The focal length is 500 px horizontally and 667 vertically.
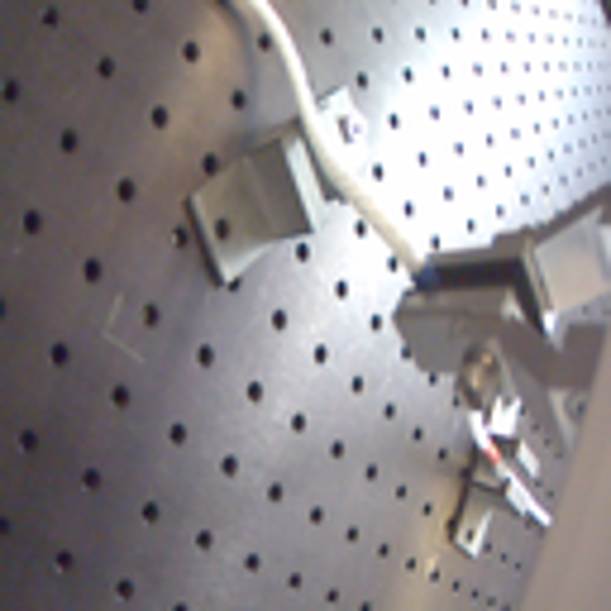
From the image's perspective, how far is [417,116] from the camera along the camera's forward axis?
24.9 centimetres

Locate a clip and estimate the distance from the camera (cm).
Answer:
(264, 198), 19.0 cm

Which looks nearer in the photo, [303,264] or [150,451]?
[150,451]

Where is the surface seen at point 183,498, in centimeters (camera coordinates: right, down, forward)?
(-4.6, 5.2, 17.6)

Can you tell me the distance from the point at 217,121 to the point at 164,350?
0.220 feet

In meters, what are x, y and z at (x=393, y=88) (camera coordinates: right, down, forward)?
(0.042, -0.083, 0.238)

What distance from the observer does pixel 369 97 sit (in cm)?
22.9

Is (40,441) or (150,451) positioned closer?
(40,441)

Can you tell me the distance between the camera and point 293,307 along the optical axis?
0.669 feet

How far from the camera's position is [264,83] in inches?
7.66

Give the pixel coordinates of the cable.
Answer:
(336, 169)

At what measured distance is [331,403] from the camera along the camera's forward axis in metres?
0.22

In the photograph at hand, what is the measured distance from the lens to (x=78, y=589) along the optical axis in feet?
0.50

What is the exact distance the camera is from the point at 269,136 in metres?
0.19

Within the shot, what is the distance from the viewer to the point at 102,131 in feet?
0.51

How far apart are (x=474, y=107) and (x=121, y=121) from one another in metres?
0.21

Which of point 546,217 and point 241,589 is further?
point 546,217

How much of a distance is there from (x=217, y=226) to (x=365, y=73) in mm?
95

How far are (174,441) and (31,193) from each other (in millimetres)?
82
